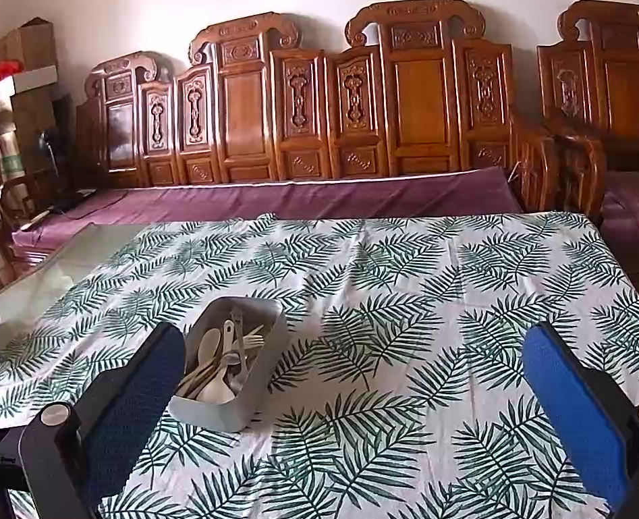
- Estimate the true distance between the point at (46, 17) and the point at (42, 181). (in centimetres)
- 101.1 cm
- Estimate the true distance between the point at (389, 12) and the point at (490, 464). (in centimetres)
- 145.1 cm
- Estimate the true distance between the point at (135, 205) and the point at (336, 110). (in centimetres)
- 90.5 cm
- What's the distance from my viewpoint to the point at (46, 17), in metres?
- 1.709 m
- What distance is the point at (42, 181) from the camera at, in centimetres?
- 168.2 cm
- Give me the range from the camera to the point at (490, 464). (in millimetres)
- 368 mm
